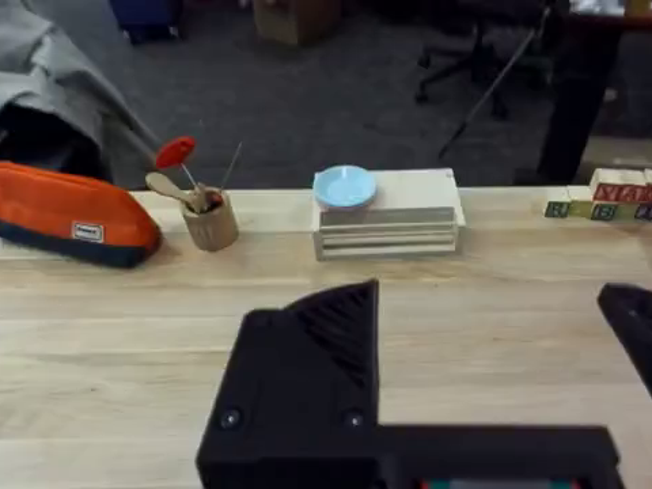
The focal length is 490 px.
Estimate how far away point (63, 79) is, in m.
1.101
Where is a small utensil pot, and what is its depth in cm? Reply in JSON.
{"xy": [208, 216], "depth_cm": 60.2}
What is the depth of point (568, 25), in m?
1.495
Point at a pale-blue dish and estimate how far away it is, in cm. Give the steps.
Position in the image: (345, 186)
Endpoints: (313, 190), (376, 186)
Span in pixels = √((376 - 313)² + (190 - 186)²) = 63 px
True span ≈ 7.9 cm
Distance from the camera = focal length · true span / span in pixels = 490 · 7.9 / 63 = 61.4 cm
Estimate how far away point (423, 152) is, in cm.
229.9
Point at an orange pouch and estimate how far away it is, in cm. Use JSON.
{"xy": [67, 215], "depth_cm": 59.5}
